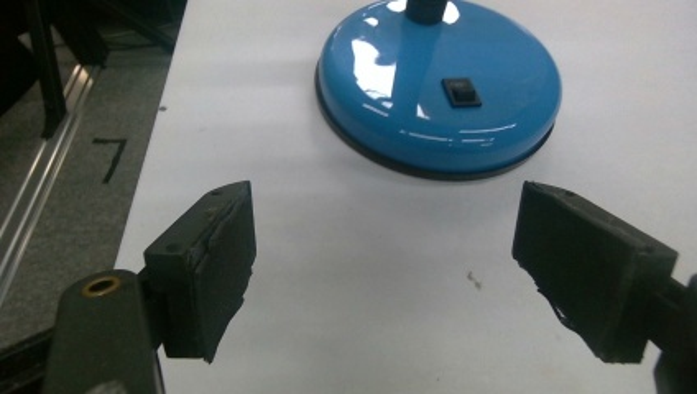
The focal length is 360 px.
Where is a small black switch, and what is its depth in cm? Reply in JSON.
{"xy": [462, 92], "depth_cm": 17.7}
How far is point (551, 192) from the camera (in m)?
0.089
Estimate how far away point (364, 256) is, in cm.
15.4
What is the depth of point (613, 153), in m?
0.195
